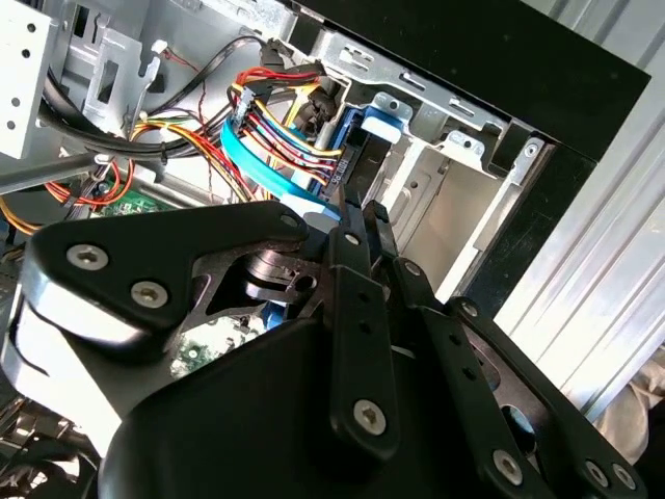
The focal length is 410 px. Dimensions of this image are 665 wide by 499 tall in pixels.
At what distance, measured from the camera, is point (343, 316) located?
84 mm

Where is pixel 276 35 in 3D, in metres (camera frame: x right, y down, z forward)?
(-0.020, -0.080, 0.155)

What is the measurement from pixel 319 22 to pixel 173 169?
0.739 ft

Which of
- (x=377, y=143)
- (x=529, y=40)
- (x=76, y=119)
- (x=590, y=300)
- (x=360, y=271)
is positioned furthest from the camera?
(x=590, y=300)

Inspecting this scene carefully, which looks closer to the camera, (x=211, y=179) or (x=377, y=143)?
(x=377, y=143)

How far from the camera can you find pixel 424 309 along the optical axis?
4.08 inches

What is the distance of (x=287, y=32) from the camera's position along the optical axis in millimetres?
154

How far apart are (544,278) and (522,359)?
0.296m

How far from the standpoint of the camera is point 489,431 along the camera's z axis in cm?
7.3

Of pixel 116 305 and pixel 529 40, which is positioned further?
pixel 529 40

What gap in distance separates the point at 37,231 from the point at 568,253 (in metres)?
0.392

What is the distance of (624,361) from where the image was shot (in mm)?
393

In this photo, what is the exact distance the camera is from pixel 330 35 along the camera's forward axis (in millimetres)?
154

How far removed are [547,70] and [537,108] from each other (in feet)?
0.045

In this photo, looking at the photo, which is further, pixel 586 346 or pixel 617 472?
pixel 586 346

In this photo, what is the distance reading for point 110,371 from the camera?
67mm

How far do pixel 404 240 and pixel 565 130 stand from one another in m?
0.204

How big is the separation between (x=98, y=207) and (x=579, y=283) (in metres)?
0.420

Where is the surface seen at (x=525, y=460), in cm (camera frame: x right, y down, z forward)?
(3.4, 3.7, 7.1)

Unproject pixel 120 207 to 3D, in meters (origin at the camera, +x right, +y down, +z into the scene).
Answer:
(-0.173, -0.033, 0.335)

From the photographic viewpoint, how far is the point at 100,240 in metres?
0.075

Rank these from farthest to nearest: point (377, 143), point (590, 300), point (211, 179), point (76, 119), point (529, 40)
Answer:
point (590, 300) > point (211, 179) > point (76, 119) > point (377, 143) > point (529, 40)

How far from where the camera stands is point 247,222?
0.102 meters
